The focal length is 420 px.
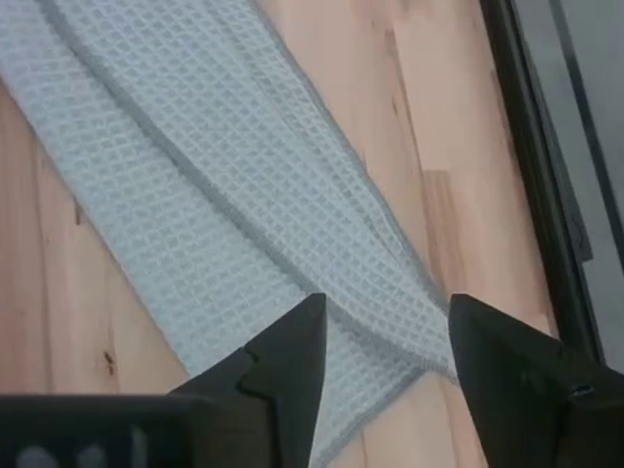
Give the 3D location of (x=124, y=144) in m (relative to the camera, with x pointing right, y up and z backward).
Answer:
(-0.101, 0.048, -0.237)

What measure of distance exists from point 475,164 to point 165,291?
234 millimetres

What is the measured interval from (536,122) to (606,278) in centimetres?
157.9

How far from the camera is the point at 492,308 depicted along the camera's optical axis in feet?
0.302

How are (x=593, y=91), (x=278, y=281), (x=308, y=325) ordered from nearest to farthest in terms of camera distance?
(x=308, y=325), (x=278, y=281), (x=593, y=91)

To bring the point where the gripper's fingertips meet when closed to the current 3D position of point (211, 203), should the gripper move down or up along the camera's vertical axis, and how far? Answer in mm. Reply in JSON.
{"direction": "up", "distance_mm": 36}

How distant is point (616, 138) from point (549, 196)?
188.0 cm

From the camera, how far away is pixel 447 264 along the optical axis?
0.940 feet

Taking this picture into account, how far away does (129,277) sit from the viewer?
0.224 m

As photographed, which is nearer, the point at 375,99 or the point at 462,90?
the point at 375,99

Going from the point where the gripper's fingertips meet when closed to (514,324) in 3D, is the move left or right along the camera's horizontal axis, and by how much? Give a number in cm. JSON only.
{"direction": "right", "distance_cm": 2.1}

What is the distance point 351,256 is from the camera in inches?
10.40

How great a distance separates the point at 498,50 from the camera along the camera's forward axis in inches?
13.44

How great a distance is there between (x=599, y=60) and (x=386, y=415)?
2212 mm

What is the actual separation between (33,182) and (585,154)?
1.942 m

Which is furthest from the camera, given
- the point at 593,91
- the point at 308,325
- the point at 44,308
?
the point at 593,91

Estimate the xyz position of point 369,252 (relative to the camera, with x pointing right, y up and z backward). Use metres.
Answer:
(0.037, -0.012, -0.268)

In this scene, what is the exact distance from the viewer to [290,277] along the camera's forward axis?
0.820ft

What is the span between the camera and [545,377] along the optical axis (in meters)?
0.062

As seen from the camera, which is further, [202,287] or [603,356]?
[603,356]

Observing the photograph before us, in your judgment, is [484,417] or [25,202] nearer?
[484,417]

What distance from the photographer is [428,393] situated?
26.2 cm

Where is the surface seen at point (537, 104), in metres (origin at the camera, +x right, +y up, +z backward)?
(0.180, 0.103, -0.322)

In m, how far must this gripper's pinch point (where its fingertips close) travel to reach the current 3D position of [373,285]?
0.159

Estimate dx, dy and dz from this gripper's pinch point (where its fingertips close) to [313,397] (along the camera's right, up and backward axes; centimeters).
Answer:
(-2.0, -1.5, 1.9)

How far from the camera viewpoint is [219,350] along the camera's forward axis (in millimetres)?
229

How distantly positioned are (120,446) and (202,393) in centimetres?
2.2
